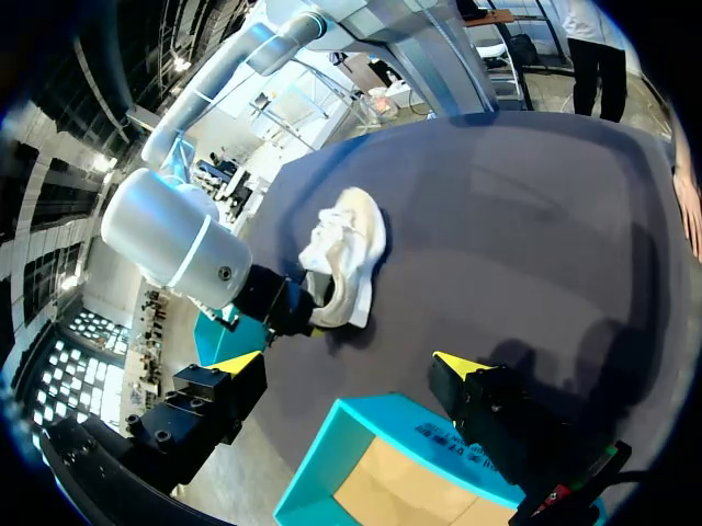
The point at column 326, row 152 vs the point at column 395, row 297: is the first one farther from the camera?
yep
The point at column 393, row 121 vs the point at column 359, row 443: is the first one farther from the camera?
yep
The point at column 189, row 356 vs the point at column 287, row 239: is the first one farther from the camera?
yep
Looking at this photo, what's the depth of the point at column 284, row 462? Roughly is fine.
40 centimeters
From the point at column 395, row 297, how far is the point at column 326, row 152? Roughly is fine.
72 centimeters
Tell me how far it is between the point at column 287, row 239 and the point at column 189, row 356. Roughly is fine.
459 centimeters
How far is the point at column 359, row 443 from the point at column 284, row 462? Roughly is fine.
29 centimeters
